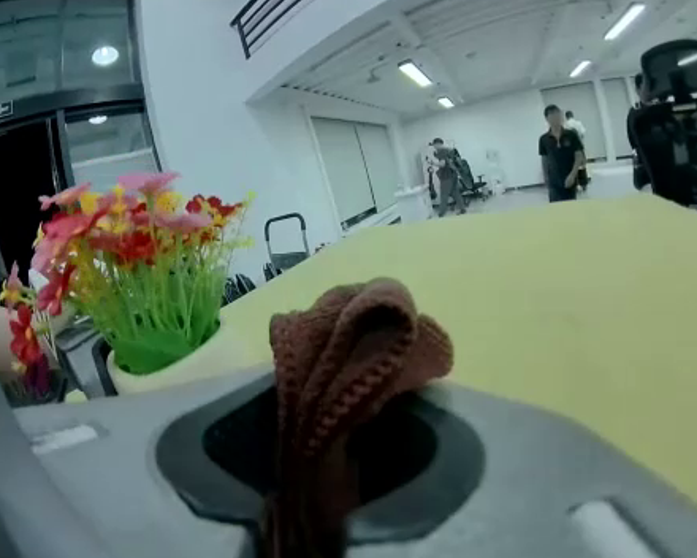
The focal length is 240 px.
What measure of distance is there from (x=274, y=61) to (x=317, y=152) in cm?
162.5

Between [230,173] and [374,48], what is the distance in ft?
7.99

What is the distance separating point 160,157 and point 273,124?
5.194 feet

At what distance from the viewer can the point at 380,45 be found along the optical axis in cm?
215.8

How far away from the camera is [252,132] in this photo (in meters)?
2.51

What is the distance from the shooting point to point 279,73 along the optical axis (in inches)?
77.80

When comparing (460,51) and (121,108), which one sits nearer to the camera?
(121,108)

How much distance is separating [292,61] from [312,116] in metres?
1.73

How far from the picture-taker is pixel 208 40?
174.8cm

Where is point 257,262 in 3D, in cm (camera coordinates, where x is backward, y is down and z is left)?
(-276.2, -18.5, 109.8)

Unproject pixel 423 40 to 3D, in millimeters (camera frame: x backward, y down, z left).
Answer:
(-2058, -2877, -1025)

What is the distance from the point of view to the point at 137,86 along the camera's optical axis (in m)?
1.48

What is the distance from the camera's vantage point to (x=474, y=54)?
2646 millimetres

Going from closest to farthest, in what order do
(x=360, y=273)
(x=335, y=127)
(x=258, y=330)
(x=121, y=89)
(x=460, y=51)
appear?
(x=258, y=330)
(x=360, y=273)
(x=121, y=89)
(x=460, y=51)
(x=335, y=127)

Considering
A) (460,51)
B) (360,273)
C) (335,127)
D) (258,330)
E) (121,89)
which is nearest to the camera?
(258,330)

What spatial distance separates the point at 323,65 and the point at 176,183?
239.9 cm

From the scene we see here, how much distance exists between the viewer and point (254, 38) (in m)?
1.96

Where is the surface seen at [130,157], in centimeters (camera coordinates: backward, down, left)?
(-169.7, -119.3, 225.7)

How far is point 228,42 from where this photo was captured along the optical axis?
6.408 ft

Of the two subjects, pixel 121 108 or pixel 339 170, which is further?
pixel 339 170

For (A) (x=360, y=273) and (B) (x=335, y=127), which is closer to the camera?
(A) (x=360, y=273)

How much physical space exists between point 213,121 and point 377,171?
402.3 centimetres

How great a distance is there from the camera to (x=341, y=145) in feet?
13.87
